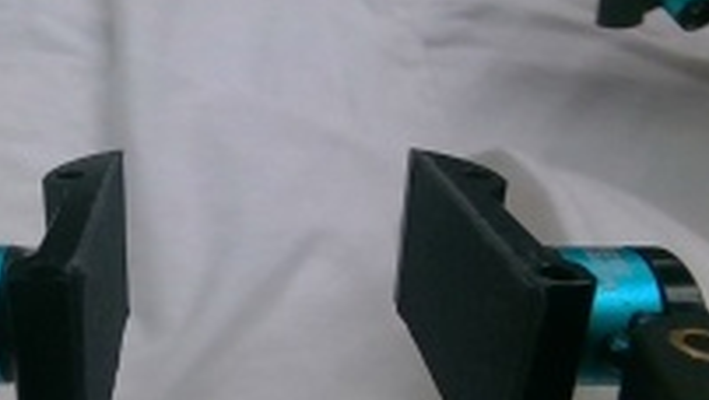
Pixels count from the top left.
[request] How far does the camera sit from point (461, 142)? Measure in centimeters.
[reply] The estimated depth of point (461, 142) from the camera is 30.5 cm.
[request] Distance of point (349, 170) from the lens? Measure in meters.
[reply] From where the picture was taken, point (349, 170) is about 0.273 m away.
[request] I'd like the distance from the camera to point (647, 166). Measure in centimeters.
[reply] Measured from the camera, point (647, 166) is 33.2 cm away.
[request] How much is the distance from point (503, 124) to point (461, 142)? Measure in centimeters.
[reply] The distance of point (503, 124) from point (461, 142) is about 2.6 cm.
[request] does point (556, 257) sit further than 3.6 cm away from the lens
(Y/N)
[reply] Y
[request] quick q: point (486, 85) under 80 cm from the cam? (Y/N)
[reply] Y
